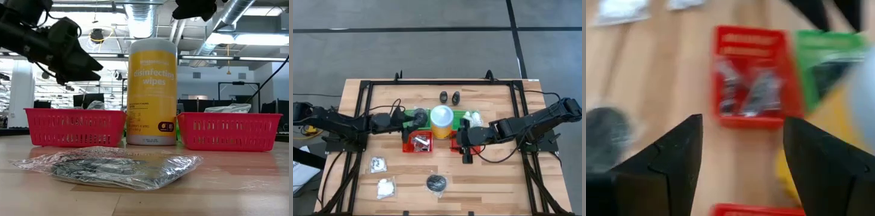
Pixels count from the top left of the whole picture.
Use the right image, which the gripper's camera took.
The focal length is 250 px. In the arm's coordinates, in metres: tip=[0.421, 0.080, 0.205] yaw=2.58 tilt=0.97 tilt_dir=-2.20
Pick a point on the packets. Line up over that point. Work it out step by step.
Packets: at (627, 4)
Spot straight below the gripper: (709, 202)
Gap right in the image: about -0.156 m
Gap up in the image: about 0.304 m
Image right, in the arm's axes = (cos(yaw), sin(yaw)) = (cos(2.58), sin(2.58)) = (-0.846, 0.533)
Image up, in the arm's axes = (-sin(yaw), cos(yaw)) = (-0.533, -0.846)
Move = gap right * image right + gap up * image up = -0.156 * (-0.846, 0.533) + 0.304 * (-0.533, -0.846) = (-0.030, -0.340) m
Goal = tip + move = (0.421, 0.080) + (-0.030, -0.340) = (0.391, -0.260) m
Length of the move = sqrt((-0.030)^2 + (-0.340)^2) = 0.341 m
Lined up before moving (within 0.02 m)? 0.341 >= 0.02, so no
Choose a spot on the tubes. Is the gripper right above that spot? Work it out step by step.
Tubes: at (762, 94)
Spot straight below the gripper: (709, 202)
Gap right in the image: about 0.070 m
Gap up in the image: about 0.141 m
Image right, in the arm's axes = (cos(yaw), sin(yaw)) = (cos(2.58), sin(2.58)) = (-0.846, 0.533)
Image up, in the arm's axes = (-sin(yaw), cos(yaw)) = (-0.533, -0.846)
Move = gap right * image right + gap up * image up = 0.070 * (-0.846, 0.533) + 0.141 * (-0.533, -0.846) = (-0.134, -0.082) m
Goal = tip + move = (0.421, 0.080) + (-0.134, -0.082) = (0.287, -0.002) m
Length of the move = sqrt((-0.134)^2 + (-0.082)^2) = 0.157 m
Lined up (within 0.02 m)? 0.157 >= 0.02, so no
